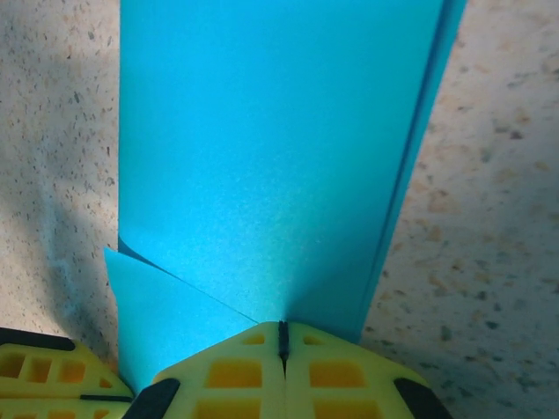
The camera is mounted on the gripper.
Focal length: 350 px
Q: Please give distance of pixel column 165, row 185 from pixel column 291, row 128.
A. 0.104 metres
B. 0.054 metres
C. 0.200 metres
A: B
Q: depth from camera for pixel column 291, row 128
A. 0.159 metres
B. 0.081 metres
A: B
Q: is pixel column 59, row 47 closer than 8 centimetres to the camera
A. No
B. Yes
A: A
